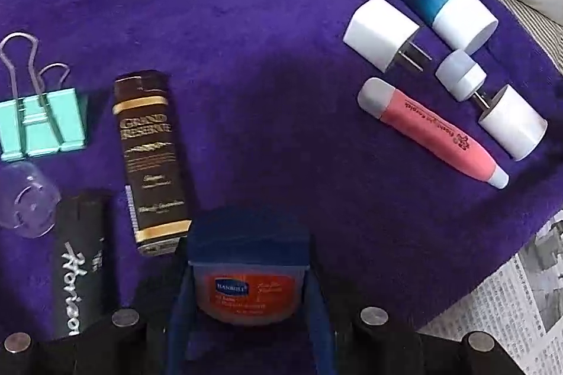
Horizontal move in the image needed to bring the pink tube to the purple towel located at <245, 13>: left.
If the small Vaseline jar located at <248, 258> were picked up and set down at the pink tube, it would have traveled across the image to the right.
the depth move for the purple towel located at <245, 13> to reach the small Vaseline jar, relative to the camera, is closer
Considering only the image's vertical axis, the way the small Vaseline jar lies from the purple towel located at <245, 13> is down.
